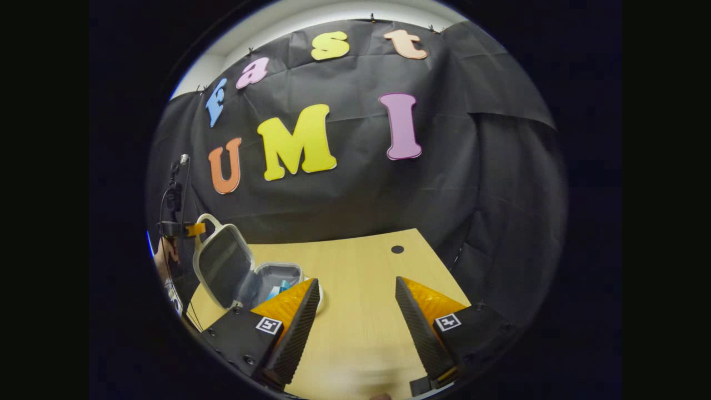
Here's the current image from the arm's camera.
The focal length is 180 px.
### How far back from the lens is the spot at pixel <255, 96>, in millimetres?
596

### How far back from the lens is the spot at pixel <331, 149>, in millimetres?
726

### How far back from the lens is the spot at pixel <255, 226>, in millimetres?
888

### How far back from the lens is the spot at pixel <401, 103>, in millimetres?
624

